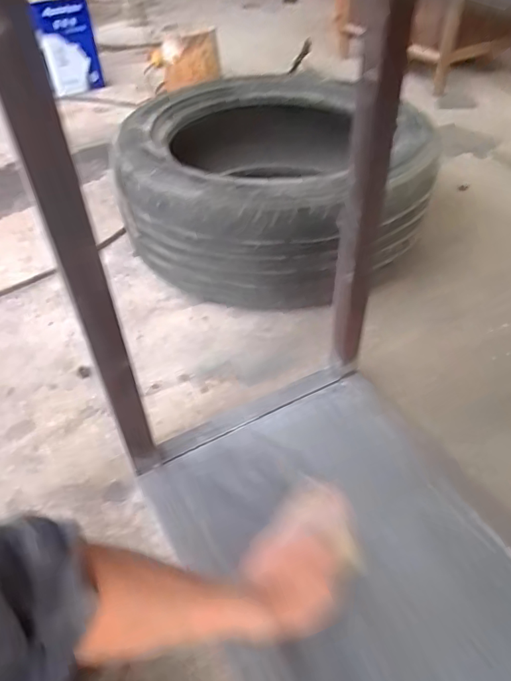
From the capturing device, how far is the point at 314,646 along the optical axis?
1.654 ft

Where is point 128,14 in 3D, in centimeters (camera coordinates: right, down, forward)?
(-54.8, -140.0, 234.3)

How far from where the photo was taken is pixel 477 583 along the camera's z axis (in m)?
0.51

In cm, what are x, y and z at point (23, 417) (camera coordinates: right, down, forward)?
(-34.0, 11.4, 74.9)

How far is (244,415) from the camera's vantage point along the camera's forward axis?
696 mm

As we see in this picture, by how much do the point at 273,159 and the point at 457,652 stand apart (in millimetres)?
996

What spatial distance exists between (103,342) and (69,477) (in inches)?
10.08

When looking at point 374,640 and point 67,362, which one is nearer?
point 374,640

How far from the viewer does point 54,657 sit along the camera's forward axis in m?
0.29

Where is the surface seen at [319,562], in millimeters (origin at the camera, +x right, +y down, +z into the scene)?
(66, 228, 503)

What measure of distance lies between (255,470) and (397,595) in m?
0.21

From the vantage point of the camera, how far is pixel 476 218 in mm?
1129

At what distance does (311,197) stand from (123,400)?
0.42 meters

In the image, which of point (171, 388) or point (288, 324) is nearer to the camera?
point (171, 388)

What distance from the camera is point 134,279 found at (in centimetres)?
97.8

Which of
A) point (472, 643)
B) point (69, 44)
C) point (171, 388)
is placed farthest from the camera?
point (69, 44)

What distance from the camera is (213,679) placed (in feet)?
1.57

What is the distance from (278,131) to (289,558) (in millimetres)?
919

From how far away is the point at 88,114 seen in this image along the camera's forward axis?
5.518 ft

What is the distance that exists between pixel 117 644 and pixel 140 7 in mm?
2600

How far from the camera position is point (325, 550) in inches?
20.17

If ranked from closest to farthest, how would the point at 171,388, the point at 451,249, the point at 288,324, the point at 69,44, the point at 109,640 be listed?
the point at 109,640
the point at 171,388
the point at 288,324
the point at 451,249
the point at 69,44

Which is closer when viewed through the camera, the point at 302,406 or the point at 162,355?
the point at 302,406
